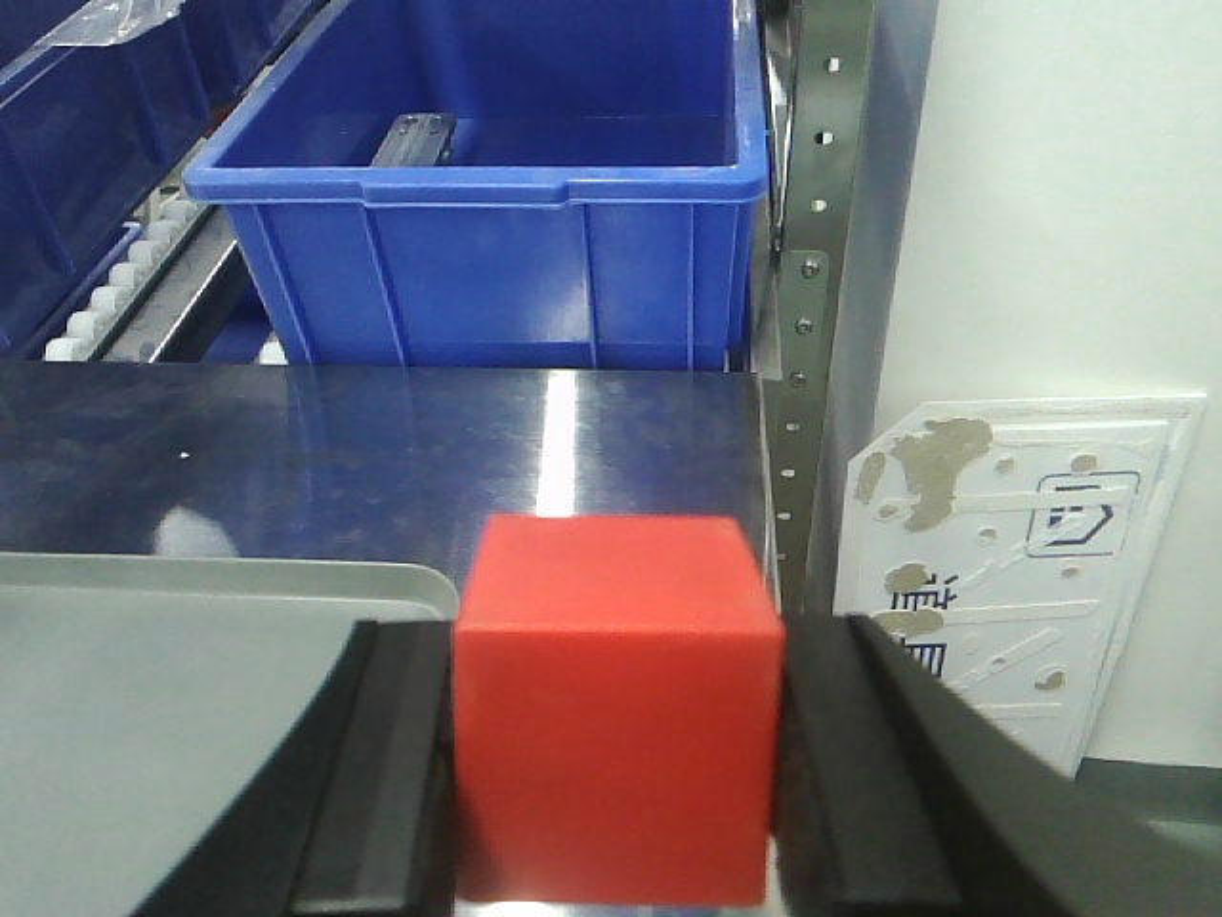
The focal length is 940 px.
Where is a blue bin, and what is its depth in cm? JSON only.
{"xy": [579, 237], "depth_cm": 57.8}
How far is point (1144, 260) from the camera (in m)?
0.786
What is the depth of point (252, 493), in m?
0.535
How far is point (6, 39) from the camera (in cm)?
96.1
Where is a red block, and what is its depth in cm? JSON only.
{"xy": [621, 639], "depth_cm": 9.1}
